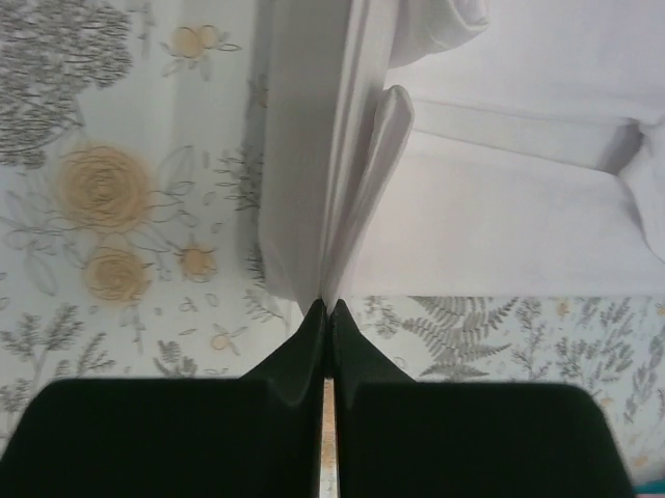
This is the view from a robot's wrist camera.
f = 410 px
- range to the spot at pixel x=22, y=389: 0.198 metres
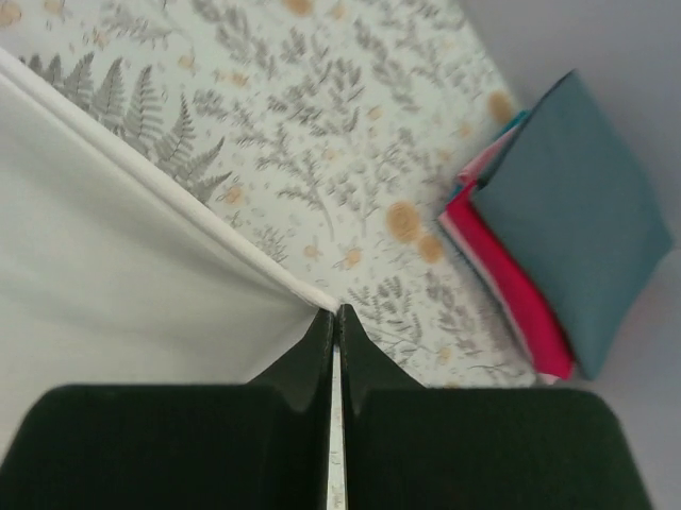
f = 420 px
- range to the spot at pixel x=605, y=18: 0.413 metres
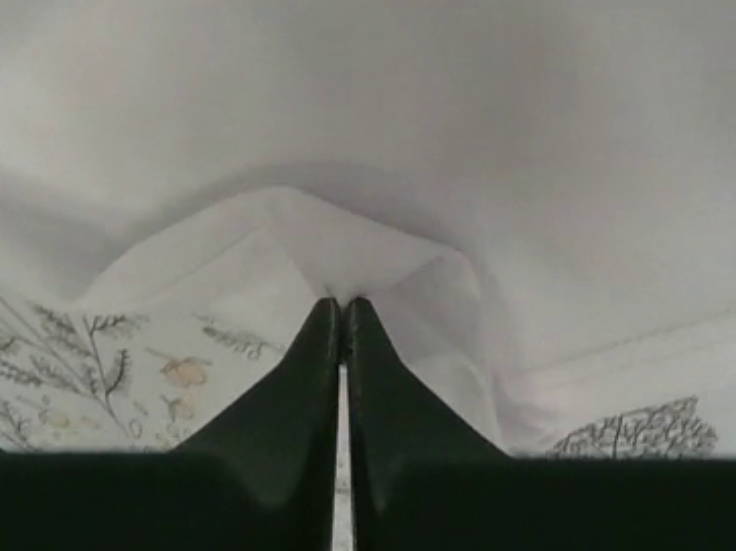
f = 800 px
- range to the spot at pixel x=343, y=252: 0.172 metres
